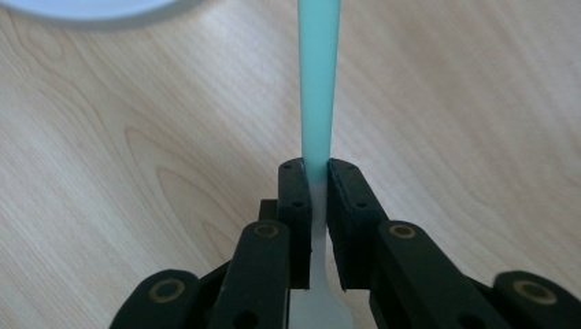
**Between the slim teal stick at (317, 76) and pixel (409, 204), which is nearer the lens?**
It looks like the slim teal stick at (317, 76) is nearer.

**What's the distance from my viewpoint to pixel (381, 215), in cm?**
I'd estimate 7.6 cm.

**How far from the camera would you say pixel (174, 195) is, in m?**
Pixel (174, 195) sits about 0.165 m away.

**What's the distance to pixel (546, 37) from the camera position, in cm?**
It's roughly 17.7 cm from the lens.

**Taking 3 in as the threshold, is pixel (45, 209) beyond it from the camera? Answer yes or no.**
yes

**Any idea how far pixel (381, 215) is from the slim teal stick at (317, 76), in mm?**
I get 41 mm.

